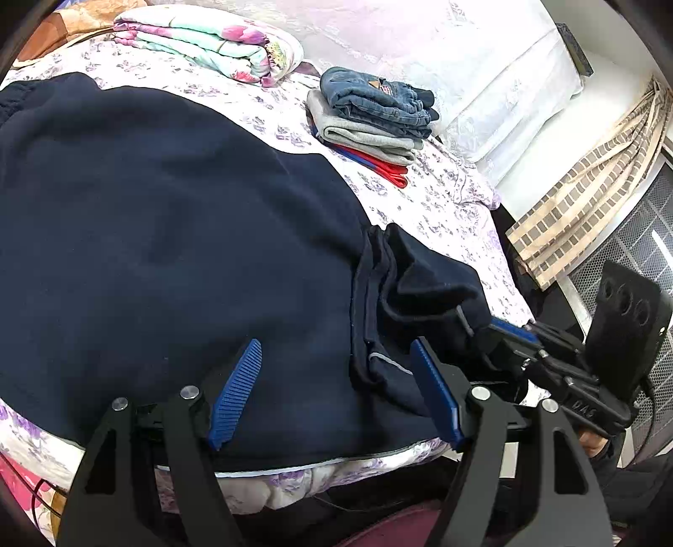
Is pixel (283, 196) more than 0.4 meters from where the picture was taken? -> Nope.
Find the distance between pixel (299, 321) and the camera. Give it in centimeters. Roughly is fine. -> 14 centimeters.
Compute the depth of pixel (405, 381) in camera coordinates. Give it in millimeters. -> 153 millimeters.
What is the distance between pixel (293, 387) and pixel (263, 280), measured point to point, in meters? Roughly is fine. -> 0.06 meters.
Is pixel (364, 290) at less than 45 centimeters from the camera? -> Yep.
